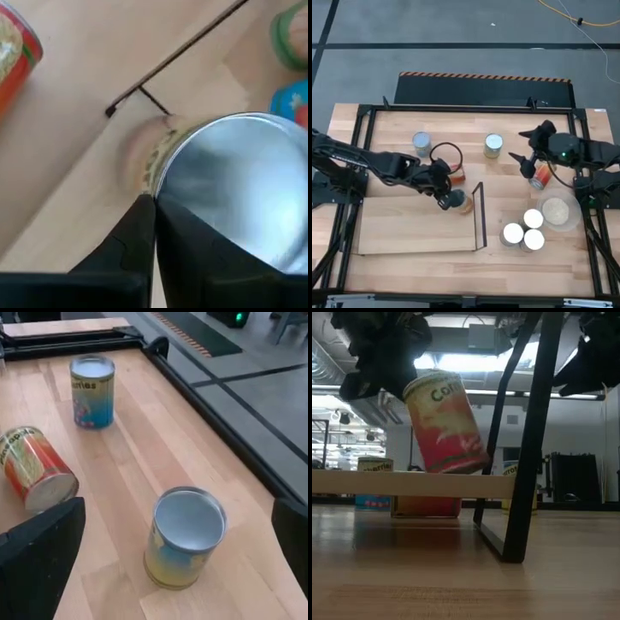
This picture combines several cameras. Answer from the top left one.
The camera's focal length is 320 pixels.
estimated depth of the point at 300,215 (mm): 139
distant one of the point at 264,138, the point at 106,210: point at 106,210
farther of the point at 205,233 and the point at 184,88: point at 184,88
